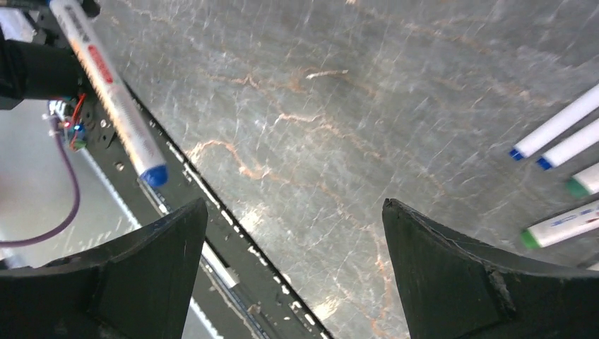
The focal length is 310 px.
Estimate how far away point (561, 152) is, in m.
0.170
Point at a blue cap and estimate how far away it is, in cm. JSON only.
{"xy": [155, 176], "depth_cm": 12.9}
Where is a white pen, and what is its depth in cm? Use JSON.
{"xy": [113, 93], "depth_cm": 12.9}
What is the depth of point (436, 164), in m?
0.207
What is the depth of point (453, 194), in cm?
20.5
